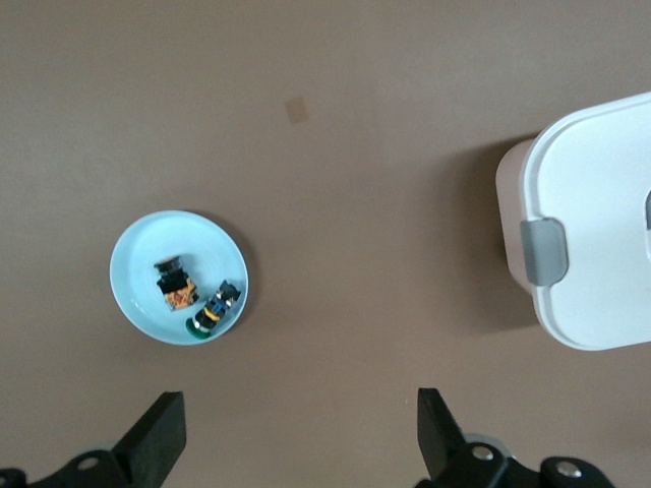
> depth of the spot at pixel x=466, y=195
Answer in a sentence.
I'd say 51.1 cm.
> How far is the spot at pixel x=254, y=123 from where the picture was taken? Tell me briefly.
About 49.4 cm from the camera.
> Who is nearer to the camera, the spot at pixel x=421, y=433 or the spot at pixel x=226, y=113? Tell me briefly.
Should be the spot at pixel x=421, y=433.
